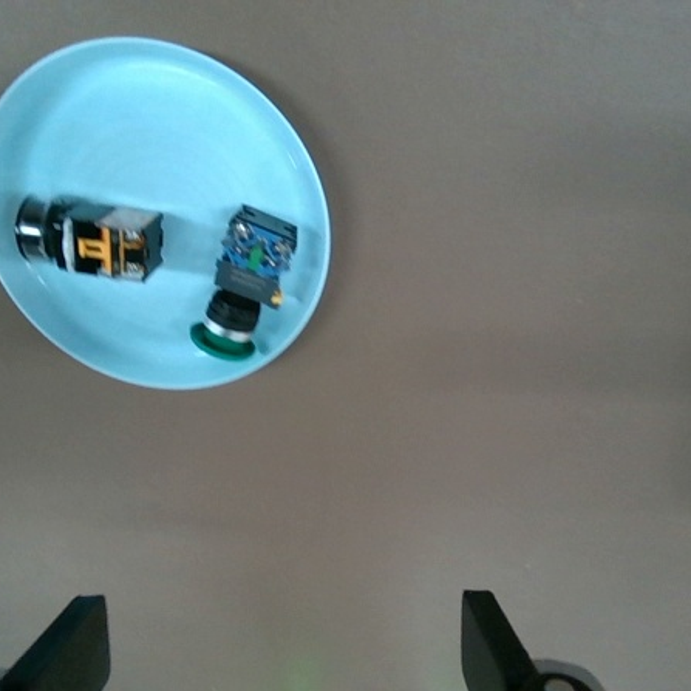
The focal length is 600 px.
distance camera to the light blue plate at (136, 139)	306 mm.
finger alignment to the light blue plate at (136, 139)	Left: 87 mm / up: 171 mm.
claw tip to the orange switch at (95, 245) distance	214 mm.
